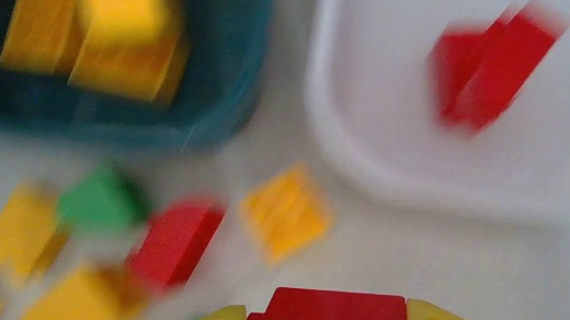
If the red lego at [163, 263] and the yellow brick at [24, 239] swapped places, on which side of the yellow brick at [24, 239] would the red lego at [163, 263] then be in the image, left or right?
(A) left (B) right
(A) left
If the image were flipped top-to-bottom, would the yellow brick at [24, 239] lie to the right or left of the red lego at [163, 263]?
(A) right (B) left
(B) left
Suppose you tipped the photo onto its side so its top edge faced right. Which of the red lego at [163, 263] or the green block at [105, 201] would sit nearer the right edge?
(A) the green block (B) the red lego
(A) the green block
